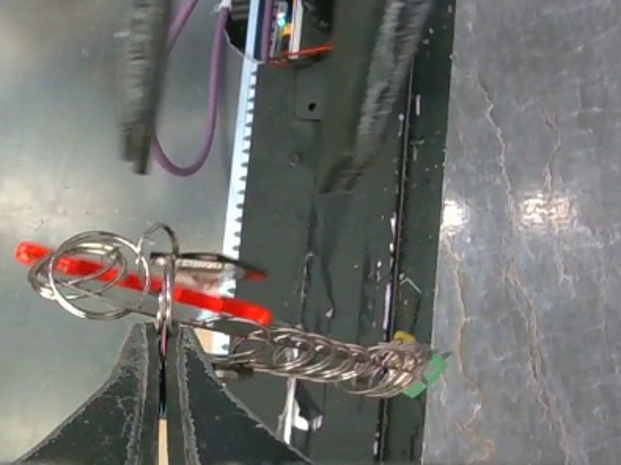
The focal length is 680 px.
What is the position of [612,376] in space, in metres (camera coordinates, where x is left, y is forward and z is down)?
(-0.177, 0.446, 0.087)

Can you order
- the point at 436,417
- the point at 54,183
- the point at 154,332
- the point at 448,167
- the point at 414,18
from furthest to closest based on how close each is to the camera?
the point at 54,183
the point at 448,167
the point at 436,417
the point at 154,332
the point at 414,18

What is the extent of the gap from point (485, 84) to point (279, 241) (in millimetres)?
178

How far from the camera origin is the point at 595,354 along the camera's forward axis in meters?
0.451

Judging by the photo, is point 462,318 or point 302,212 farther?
point 302,212

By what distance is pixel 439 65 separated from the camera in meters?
0.516

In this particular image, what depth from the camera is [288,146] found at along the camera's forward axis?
1.724ft

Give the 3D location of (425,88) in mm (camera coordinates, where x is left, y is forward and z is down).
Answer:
(-79, 516, -103)

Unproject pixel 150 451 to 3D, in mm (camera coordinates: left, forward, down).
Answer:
(19, 79, 27)

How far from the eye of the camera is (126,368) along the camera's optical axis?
11.1cm

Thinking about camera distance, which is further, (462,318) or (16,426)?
(16,426)

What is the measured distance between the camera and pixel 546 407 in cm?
45.1

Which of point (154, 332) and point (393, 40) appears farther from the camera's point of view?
point (154, 332)

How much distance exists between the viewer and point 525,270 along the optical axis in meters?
0.470

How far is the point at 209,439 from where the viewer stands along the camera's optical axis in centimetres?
8.4

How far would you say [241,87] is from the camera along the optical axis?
1.798 feet

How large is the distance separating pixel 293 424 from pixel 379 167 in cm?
19.5

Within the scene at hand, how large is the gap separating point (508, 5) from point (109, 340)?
0.386 meters

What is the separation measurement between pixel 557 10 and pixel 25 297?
46.6cm

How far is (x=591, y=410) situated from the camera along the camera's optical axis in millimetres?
445

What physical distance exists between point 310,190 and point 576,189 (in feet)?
0.564

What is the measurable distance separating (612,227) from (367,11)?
406mm

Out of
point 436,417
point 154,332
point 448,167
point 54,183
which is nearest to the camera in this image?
point 154,332
